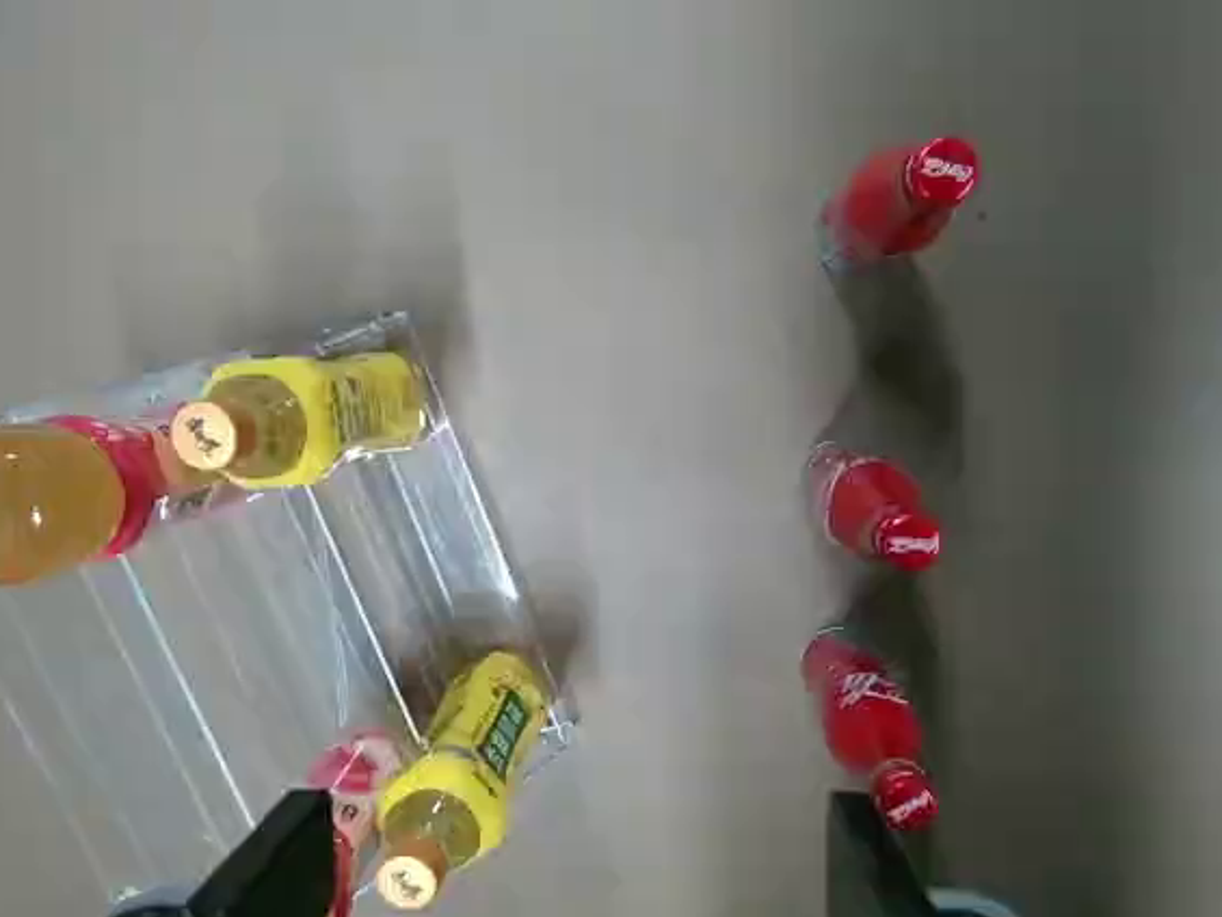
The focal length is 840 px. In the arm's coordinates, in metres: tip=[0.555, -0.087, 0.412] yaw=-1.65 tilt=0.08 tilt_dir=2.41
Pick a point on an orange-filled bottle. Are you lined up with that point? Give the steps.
Orange-filled bottle: pixel (37, 498)
Going straight down, the gripper lands at: (659, 489)
Gap right in the picture: about -0.234 m
Gap up in the picture: about 0.033 m
Picture right, in the arm's axes = (cos(yaw), sin(yaw)) = (cos(-1.65), sin(-1.65)) = (-0.079, -0.997)
Picture up, in the arm's axes = (-sin(yaw), cos(yaw)) = (0.997, -0.079)
Move = gap right * picture right + gap up * picture up = -0.234 * (-0.079, -0.997) + 0.033 * (0.997, -0.079) = (0.051, 0.231) m
Target = tip + move = (0.555, -0.087) + (0.051, 0.231) = (0.606, 0.144) m
Length of the move = sqrt(0.051^2 + 0.231^2) = 0.237 m
Lined up (within 0.02 m)? 0.237 >= 0.02, so no
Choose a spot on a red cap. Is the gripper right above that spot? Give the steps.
Red cap: pixel (941, 167)
Going straight down, the gripper lands at: (659, 489)
Gap right in the picture: about 0.123 m
Gap up in the picture: about 0.160 m
Picture right, in the arm's axes = (cos(yaw), sin(yaw)) = (cos(-1.65), sin(-1.65)) = (-0.079, -0.997)
Picture up, in the arm's axes = (-sin(yaw), cos(yaw)) = (0.997, -0.079)
Move = gap right * picture right + gap up * picture up = 0.123 * (-0.079, -0.997) + 0.160 * (0.997, -0.079) = (0.150, -0.135) m
Target = tip + move = (0.555, -0.087) + (0.150, -0.135) = (0.705, -0.222) m
Length of the move = sqrt(0.150^2 + (-0.135)^2) = 0.202 m
Lined up (within 0.02 m)? 0.202 >= 0.02, so no
